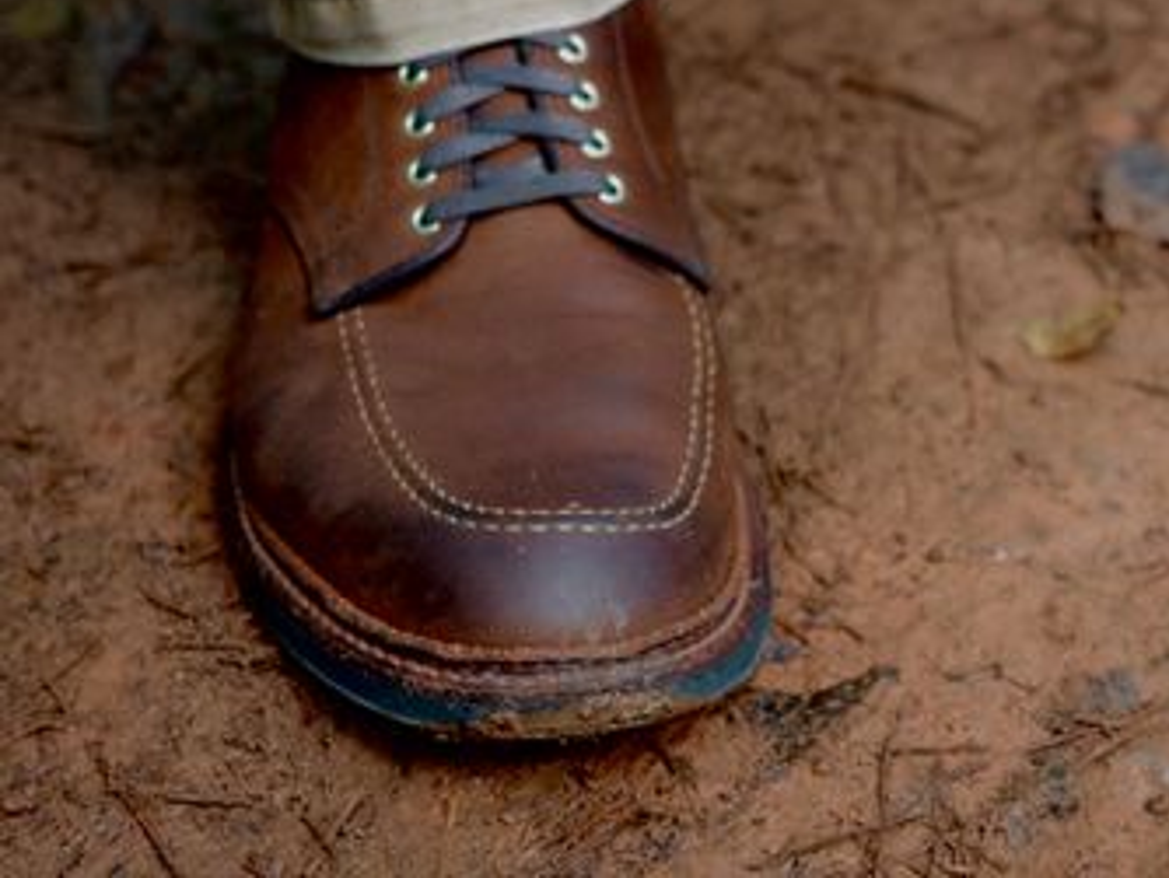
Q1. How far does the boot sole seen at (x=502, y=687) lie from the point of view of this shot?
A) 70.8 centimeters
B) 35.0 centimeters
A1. A

